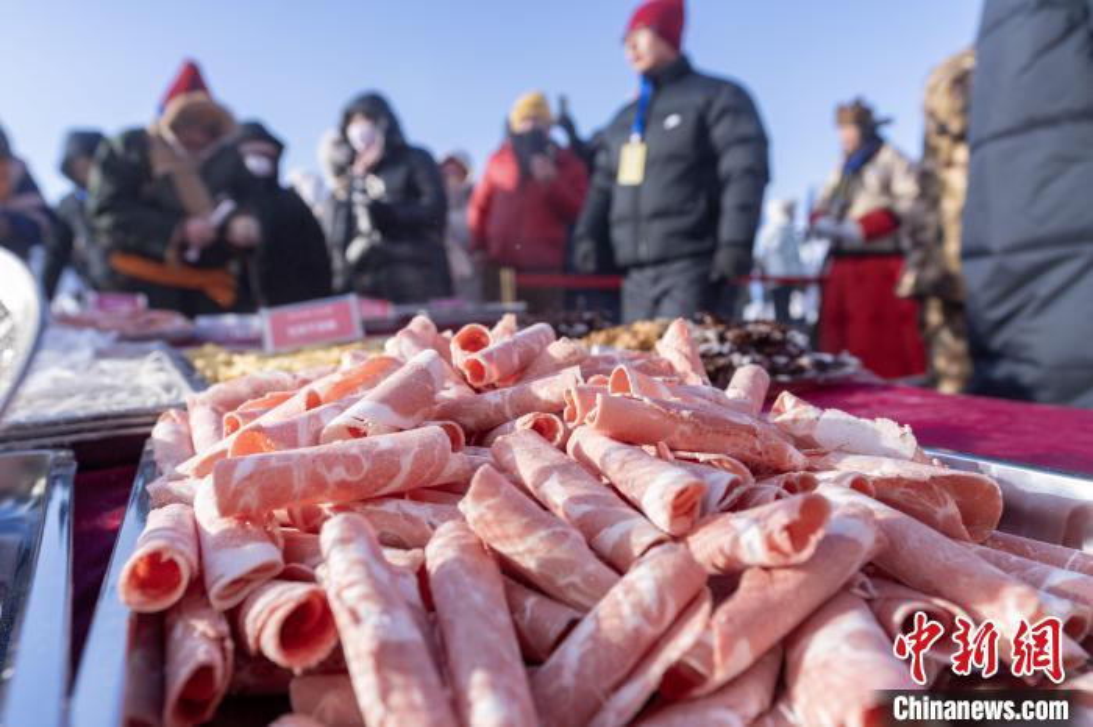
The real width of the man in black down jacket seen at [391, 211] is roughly 0.48 m.
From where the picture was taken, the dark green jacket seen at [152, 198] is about 3.47 m away.
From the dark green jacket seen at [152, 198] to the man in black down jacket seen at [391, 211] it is 0.90 m.
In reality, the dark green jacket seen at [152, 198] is 0.58 m wide.
